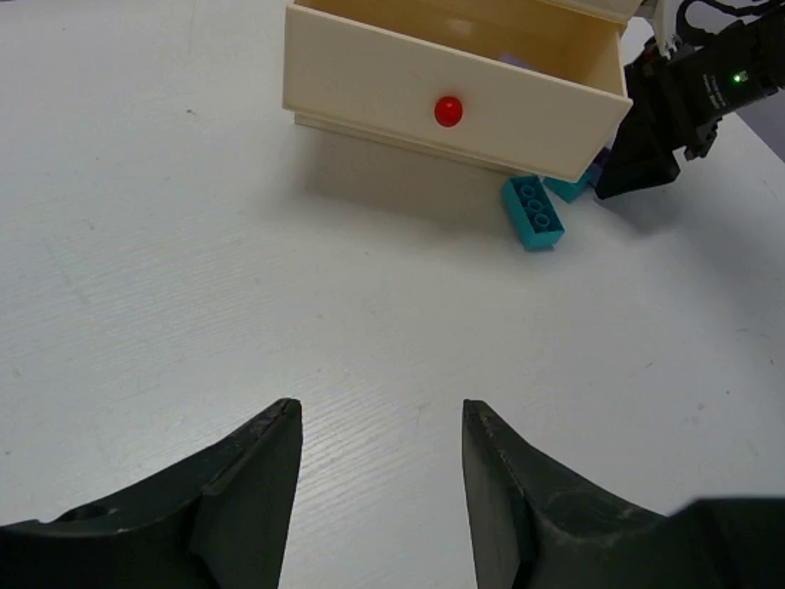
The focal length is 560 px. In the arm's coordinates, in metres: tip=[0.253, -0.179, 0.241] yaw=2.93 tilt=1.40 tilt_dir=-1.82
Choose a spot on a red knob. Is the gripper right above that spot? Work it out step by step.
Red knob: at (449, 110)
Where the gripper would land: (304, 554)
Error right in the image ≈ 0.059 m
Error up in the image ≈ 0.262 m
Image right, in the arm's axes = (cos(yaw), sin(yaw)) = (cos(2.93), sin(2.93)) = (-0.978, 0.210)
Image up, in the arm's axes = (-sin(yaw), cos(yaw)) = (-0.210, -0.978)
Move = error right × image right + error up × image up = 0.059 × (-0.978, 0.210) + 0.262 × (-0.210, -0.978) = (-0.113, -0.244) m
New position = tip + move = (0.253, -0.179) + (-0.113, -0.244) = (0.140, -0.423) m
Distance to move = √((-0.113)² + (-0.244)²) = 0.269 m
Lined up (within 0.02 m)? 0.269 ≥ 0.02, so no
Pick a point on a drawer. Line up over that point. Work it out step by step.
Drawer: at (371, 67)
Where the gripper would land: (304, 554)
Error right in the image ≈ 0.003 m
Error up in the image ≈ 0.272 m
Image right, in the arm's axes = (cos(yaw), sin(yaw)) = (cos(2.93), sin(2.93)) = (-0.978, 0.210)
Image up, in the arm's axes = (-sin(yaw), cos(yaw)) = (-0.210, -0.978)
Move = error right × image right + error up × image up = 0.003 × (-0.978, 0.210) + 0.272 × (-0.210, -0.978) = (-0.060, -0.265) m
New position = tip + move = (0.253, -0.179) + (-0.060, -0.265) = (0.193, -0.444) m
Distance to move = √((-0.060)² + (-0.265)²) = 0.272 m
Already lined up (within 0.02 m)? 0.272 ≥ 0.02, so no
